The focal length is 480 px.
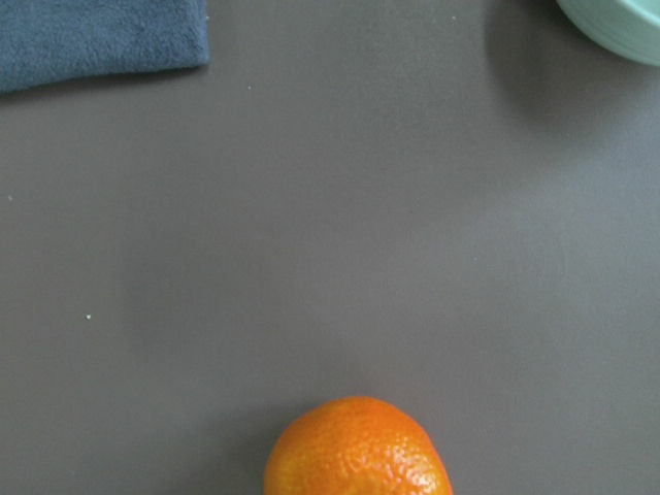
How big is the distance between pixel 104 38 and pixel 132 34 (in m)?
0.013

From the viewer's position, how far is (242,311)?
219mm

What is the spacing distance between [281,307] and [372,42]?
0.133m

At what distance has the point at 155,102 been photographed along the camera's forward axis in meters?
0.228

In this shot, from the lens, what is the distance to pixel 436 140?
0.734 feet

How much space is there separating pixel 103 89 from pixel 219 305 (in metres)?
0.119

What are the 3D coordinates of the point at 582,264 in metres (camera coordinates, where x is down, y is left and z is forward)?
(0.008, -0.114, 0.218)

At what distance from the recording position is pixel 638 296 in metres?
0.216

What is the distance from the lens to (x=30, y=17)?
0.723 feet

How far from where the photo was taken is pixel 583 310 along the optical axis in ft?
0.708

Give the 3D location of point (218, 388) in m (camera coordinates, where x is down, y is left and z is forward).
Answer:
(0.064, 0.051, 0.216)

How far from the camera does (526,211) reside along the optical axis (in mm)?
220

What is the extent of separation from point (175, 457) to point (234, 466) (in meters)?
0.027

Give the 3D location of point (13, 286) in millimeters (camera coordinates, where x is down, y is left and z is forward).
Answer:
(19, 148, 222)

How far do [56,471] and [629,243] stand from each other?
0.280 metres

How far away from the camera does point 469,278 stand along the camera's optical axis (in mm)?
218

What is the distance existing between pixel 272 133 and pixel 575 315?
16.2 centimetres

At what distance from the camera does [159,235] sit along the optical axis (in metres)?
0.223
